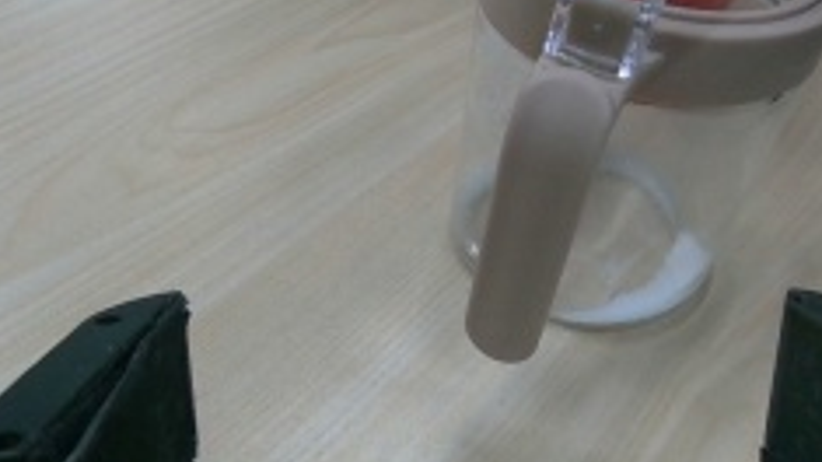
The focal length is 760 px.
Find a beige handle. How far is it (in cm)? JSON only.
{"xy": [568, 103], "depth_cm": 13.3}
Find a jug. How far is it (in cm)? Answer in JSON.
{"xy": [564, 232], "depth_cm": 14.6}
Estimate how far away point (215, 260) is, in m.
0.220
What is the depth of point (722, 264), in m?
0.233
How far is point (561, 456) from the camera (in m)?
0.185
